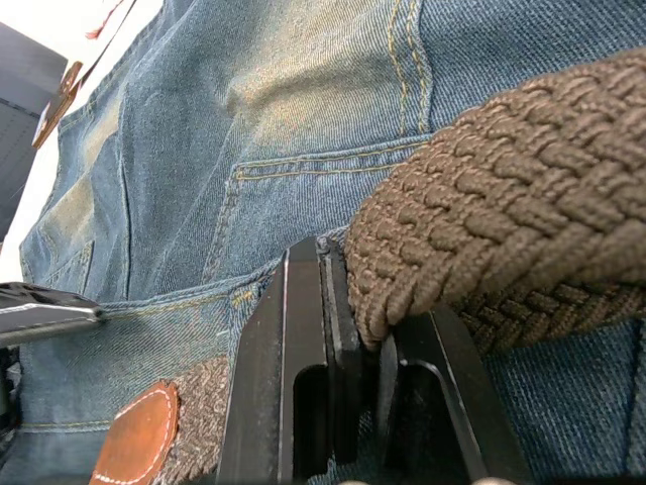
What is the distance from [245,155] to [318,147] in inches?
1.63

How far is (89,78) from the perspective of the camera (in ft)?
1.70

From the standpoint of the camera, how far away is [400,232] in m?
0.07

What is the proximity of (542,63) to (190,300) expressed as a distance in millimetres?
120

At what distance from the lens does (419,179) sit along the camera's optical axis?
6.8 cm

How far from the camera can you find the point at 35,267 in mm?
350

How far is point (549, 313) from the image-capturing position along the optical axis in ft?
0.21

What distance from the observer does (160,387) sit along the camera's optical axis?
10.7 centimetres

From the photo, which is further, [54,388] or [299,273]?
[54,388]

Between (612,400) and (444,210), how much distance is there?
46mm

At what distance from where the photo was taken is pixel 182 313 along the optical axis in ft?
0.43

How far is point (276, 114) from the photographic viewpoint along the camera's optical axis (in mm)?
152

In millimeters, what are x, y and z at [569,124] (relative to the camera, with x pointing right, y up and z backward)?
(36, 16, -56)

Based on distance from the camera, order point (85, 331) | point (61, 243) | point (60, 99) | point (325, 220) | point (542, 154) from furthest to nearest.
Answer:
point (60, 99)
point (61, 243)
point (85, 331)
point (325, 220)
point (542, 154)

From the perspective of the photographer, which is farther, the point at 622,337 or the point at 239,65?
the point at 239,65

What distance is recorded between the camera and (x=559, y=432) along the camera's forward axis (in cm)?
7.1

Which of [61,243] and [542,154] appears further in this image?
[61,243]

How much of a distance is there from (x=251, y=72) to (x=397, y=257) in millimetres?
138

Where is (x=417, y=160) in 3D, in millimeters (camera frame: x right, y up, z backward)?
(18, 15, -74)

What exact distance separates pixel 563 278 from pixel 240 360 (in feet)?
0.16

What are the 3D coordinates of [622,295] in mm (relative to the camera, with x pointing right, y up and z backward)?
(46, -9, -60)

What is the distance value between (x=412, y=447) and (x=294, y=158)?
9.9 centimetres

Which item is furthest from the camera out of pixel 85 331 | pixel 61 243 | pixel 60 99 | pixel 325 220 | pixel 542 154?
pixel 60 99
